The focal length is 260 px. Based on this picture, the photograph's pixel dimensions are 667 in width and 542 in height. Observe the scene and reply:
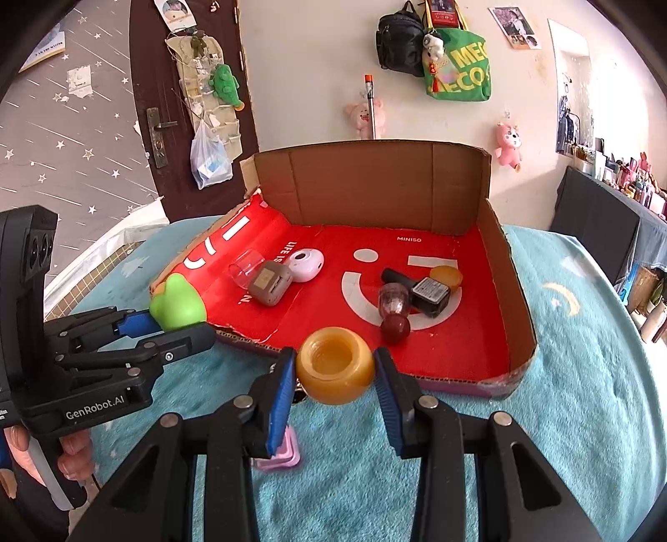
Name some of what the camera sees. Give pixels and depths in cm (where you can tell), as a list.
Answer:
- tall back wall [375,184]: 34.1 cm
- amber round pot [336,365]: 11.1 cm
- pink case [284,452]: 14.3 cm
- teal cloth [563,375]
- duck [179,304]: 14.1 cm

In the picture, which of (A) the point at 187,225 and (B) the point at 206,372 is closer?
(B) the point at 206,372

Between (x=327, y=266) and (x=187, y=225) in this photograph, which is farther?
(x=187, y=225)

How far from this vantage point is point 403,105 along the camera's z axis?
100.8 centimetres

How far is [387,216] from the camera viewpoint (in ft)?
1.206

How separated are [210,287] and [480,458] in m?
0.318

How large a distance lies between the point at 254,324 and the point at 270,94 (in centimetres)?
145.8

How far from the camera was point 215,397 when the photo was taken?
196 millimetres

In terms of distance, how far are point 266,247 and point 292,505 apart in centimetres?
33.3

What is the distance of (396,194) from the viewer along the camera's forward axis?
1.120 feet

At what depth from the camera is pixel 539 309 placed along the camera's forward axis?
223mm

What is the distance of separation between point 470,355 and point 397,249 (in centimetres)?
18.8

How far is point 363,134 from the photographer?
109.4cm

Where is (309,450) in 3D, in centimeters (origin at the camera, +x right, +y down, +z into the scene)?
(-1.8, 11.6, 15.7)

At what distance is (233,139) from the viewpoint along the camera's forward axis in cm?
107.5

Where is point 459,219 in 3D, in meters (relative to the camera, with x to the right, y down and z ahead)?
(0.180, -0.101, 0.328)

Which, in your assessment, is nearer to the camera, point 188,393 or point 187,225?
point 188,393

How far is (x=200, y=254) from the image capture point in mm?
307
